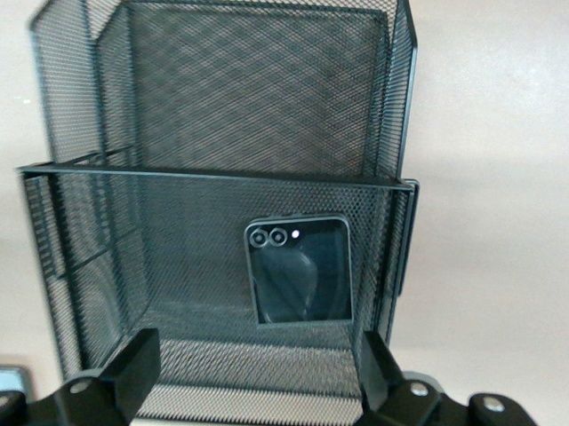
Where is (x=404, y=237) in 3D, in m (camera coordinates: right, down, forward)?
(0.081, 0.016, 0.235)

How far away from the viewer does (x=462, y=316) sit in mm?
412

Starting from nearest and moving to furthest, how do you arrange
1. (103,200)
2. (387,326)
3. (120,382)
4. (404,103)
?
(120,382) → (404,103) → (387,326) → (103,200)

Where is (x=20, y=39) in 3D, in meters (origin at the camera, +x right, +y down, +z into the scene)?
(-0.261, -0.172, 0.335)

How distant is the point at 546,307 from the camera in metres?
0.406

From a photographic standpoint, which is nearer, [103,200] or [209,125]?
[103,200]

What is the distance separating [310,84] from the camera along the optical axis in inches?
13.24

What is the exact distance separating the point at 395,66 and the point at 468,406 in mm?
230

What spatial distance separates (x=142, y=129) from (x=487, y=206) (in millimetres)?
376

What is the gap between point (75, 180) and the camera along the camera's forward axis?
25.8 cm

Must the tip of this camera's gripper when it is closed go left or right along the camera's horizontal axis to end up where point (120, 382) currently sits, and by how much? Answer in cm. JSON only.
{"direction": "left", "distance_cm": 4.5}

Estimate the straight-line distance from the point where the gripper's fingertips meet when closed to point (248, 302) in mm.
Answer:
245

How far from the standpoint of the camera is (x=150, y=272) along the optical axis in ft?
1.287

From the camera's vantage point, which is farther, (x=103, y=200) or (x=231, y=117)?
(x=231, y=117)

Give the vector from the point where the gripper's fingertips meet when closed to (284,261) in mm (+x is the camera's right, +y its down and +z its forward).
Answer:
(10, -27, 78)

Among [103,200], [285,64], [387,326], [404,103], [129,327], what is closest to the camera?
[404,103]

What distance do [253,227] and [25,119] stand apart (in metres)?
0.299

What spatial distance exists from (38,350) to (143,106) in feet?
1.156

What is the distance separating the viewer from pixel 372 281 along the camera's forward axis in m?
0.267

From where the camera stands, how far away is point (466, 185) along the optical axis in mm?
366

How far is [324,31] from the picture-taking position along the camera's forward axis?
0.321 metres

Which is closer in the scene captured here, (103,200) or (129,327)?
(103,200)

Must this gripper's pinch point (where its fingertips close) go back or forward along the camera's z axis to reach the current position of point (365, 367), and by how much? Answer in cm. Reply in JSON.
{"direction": "back", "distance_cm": 2.3}

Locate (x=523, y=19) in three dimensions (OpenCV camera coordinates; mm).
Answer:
(221, -182, 318)

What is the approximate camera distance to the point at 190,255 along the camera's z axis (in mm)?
386

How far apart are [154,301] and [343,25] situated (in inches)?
14.13

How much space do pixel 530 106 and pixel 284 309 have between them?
0.315m
